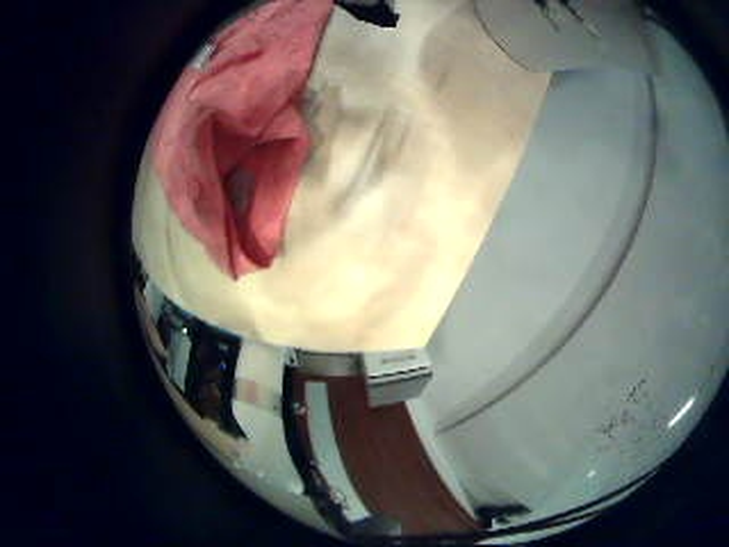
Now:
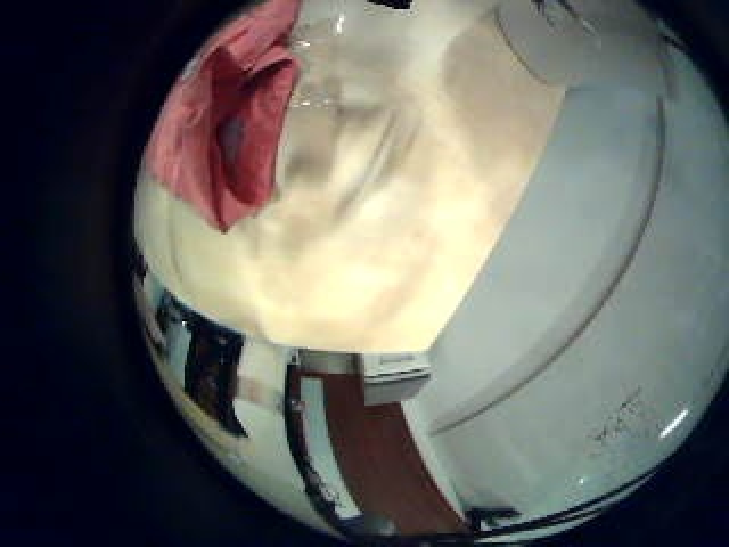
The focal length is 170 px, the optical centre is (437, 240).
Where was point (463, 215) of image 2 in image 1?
[454, 208]
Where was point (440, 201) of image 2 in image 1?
[430, 195]
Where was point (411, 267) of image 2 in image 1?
[403, 263]
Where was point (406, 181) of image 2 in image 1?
[397, 175]
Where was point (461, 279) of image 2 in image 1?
[455, 273]
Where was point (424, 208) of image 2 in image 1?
[414, 202]
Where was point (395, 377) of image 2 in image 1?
[397, 376]
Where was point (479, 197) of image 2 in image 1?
[469, 189]
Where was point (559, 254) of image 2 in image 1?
[555, 246]
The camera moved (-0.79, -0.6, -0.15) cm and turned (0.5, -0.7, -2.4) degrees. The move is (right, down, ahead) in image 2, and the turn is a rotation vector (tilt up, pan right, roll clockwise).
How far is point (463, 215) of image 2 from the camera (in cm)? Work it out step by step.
In image 1: (454, 208)
Lens distortion: small
Without the rotation = (454, 208) rotated by (-0.5, 0.7, 2.4) degrees = (457, 210)
Parallax in x = 457 - 463 = -6 px, too small to triangulate
Depth by eye ≈ 22.1 cm
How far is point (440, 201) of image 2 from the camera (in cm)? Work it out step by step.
In image 1: (430, 195)
Lens distortion: small
Without the rotation = (430, 195) rotated by (-0.5, 0.7, 2.4) degrees = (434, 196)
Parallax in x = 434 - 440 = -6 px, too small to triangulate
Depth by eye ≈ 20.0 cm
